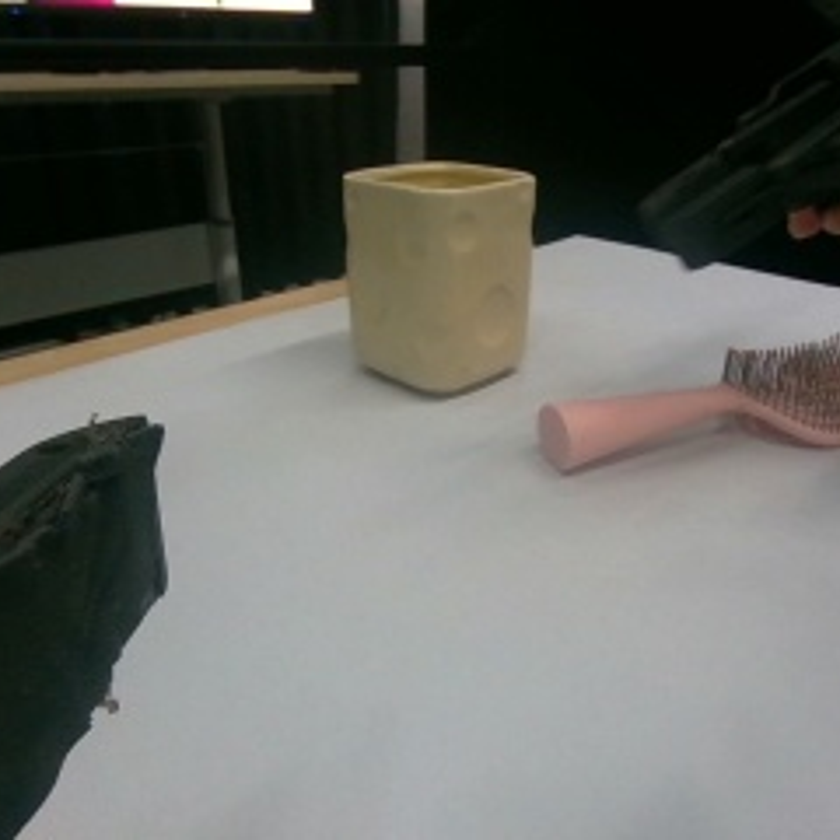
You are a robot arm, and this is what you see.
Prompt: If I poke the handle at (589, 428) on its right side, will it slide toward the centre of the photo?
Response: Yes

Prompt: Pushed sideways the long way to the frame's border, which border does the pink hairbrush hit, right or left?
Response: Left

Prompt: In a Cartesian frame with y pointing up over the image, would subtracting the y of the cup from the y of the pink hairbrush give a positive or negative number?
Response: Negative

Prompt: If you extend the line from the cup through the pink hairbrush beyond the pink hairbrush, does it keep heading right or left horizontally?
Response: Right

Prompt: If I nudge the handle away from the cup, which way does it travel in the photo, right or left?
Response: Right

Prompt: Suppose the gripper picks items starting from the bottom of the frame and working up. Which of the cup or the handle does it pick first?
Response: The handle

